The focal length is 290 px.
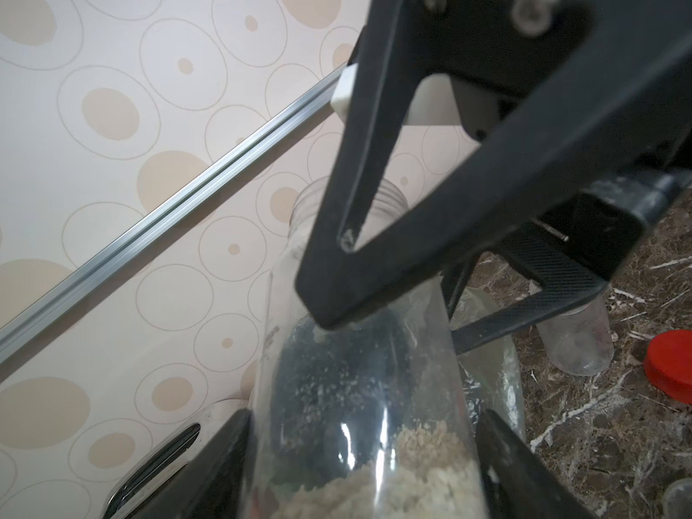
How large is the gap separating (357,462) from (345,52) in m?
0.58

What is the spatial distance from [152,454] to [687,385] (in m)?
0.65

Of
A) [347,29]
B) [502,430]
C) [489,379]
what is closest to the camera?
[502,430]

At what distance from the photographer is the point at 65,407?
45.3cm

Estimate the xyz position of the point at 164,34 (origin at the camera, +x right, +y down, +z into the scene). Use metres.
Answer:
(-0.245, -0.287, 0.412)

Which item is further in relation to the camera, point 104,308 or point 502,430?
point 104,308

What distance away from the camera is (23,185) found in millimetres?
386

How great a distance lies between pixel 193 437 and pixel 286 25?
58.3 centimetres

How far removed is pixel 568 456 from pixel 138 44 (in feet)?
2.34

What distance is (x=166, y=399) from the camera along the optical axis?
1.668 feet

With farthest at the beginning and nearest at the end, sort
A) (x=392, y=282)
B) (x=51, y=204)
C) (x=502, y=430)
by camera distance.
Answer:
(x=51, y=204)
(x=502, y=430)
(x=392, y=282)

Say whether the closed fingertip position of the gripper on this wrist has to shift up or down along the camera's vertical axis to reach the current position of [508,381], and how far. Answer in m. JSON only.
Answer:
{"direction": "down", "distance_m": 0.022}

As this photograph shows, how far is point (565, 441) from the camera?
0.32 metres

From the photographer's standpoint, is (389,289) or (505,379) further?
(505,379)

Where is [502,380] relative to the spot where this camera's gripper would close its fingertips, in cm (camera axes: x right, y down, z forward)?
(9.3, 2.1, 8.2)

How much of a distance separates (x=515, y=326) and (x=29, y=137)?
55.3cm

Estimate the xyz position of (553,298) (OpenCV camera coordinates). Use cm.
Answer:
(9.1, 1.6, 12.1)

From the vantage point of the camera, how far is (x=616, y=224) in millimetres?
86

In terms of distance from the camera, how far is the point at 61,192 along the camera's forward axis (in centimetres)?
40.1

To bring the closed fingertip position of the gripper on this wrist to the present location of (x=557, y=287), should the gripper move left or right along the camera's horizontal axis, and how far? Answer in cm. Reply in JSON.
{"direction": "right", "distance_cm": 8.6}

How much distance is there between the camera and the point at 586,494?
27.9 cm

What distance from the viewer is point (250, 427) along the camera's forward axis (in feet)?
0.28

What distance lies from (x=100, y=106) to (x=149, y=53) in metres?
0.09

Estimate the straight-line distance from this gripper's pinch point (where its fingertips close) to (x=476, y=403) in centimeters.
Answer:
11.0

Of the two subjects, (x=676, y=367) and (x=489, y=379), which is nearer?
(x=489, y=379)

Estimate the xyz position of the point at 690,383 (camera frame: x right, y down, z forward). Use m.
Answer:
(0.347, 0.117, 0.267)

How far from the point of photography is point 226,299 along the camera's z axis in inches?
20.33
